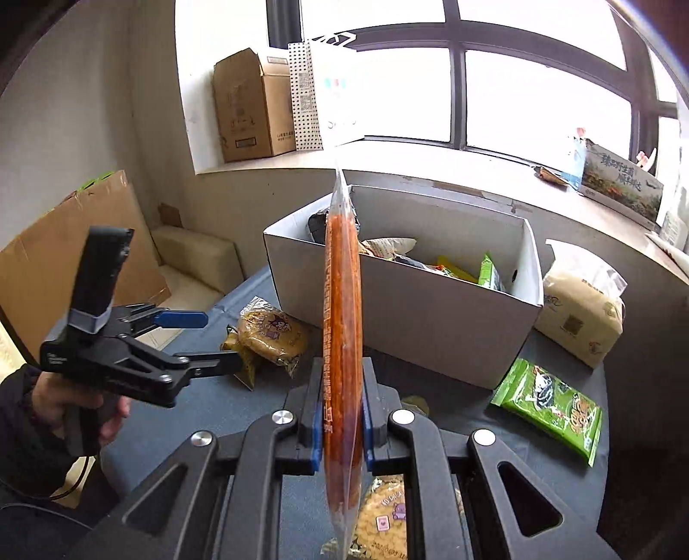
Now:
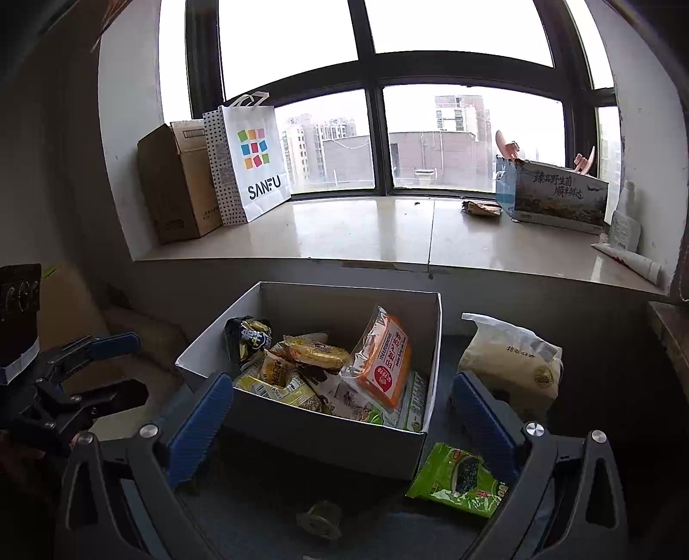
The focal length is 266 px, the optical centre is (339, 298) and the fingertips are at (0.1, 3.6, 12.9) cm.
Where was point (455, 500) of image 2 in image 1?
[537, 413]
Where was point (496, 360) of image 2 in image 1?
[573, 285]
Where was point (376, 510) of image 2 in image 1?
[459, 416]
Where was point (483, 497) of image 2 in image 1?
[559, 417]
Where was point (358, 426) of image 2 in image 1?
[474, 290]
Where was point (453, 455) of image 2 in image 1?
[533, 370]
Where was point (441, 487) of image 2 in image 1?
[524, 398]
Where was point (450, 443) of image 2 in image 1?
[529, 361]
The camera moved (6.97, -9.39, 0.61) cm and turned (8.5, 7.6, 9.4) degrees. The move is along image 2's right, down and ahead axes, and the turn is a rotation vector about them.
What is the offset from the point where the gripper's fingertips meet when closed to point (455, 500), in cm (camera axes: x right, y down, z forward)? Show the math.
Match in image 1: (537, 413)
Lens distortion: too large to triangulate
Depth: about 19.1 cm
Right of the camera: about 11.8 cm
Down from the camera: about 20.5 cm
From the fingertips = (right, down, depth) - fingertips = (11.8, 20.5, 19.1) - (0.1, 3.6, 12.9) = (11.7, 16.9, 6.2) cm
Between the fingers? no
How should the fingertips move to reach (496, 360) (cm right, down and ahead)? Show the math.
Match in image 1: (573, 285)
Lens distortion: too large to triangulate
Depth: about 26.7 cm
Right of the camera: about 18.4 cm
Down from the camera: about 7.3 cm
From the fingertips = (right, down, depth) - fingertips = (18.4, 7.3, 26.7) - (0.1, 3.6, 12.9) = (18.3, 3.7, 13.8) cm
Between the fingers? no
